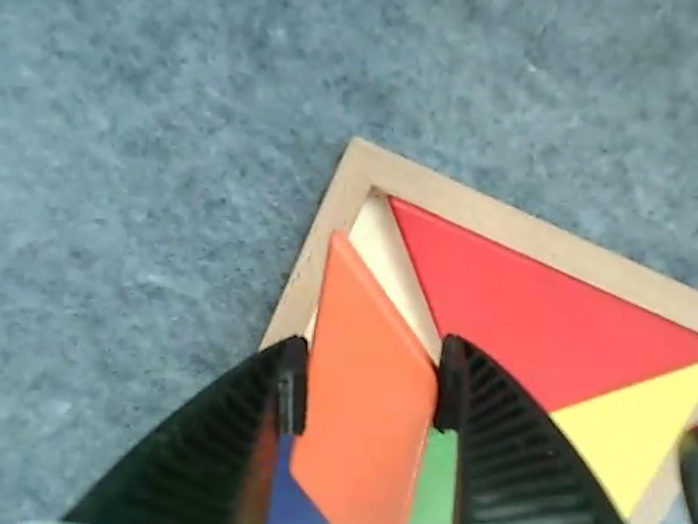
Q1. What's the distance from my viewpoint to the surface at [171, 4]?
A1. About 15.0cm.

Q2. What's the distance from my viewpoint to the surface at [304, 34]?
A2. About 15.1cm.

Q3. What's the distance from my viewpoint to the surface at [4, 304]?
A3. About 17.0cm.

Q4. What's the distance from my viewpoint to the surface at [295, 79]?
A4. About 15.3cm.

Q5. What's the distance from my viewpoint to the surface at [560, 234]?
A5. About 15.1cm.

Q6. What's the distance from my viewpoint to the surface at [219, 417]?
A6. About 10.0cm.

